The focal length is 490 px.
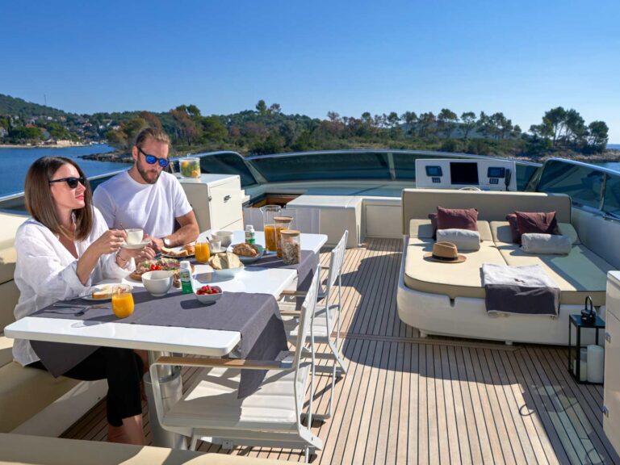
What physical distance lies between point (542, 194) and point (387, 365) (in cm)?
248

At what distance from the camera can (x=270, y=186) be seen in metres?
7.12

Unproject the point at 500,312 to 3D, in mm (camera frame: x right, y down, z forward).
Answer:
(1137, 475, 2926)

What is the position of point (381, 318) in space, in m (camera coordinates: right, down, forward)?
(0.51, 0.61, 3.48)

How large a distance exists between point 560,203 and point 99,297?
3.86 meters

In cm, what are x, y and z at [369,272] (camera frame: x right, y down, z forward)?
(55, 37, 452)

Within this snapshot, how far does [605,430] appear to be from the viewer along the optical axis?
196 cm

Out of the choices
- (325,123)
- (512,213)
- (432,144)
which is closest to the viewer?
(512,213)

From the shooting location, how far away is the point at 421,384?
2.57 metres

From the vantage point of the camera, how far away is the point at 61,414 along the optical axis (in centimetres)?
211

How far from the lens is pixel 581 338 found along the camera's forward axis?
2678mm

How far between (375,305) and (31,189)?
8.19ft

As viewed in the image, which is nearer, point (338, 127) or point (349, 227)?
point (349, 227)

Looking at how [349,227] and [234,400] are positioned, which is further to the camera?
[349,227]

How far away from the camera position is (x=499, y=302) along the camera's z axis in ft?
9.53

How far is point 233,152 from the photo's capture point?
21.8 feet

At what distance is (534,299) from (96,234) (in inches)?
94.6

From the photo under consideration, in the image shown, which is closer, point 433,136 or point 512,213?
point 512,213

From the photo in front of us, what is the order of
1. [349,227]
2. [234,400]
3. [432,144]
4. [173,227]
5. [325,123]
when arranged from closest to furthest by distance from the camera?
[234,400]
[173,227]
[349,227]
[432,144]
[325,123]

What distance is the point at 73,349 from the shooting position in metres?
1.79

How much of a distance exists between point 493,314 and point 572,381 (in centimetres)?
55

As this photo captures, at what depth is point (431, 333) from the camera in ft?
10.2

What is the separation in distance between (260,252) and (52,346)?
3.21 feet
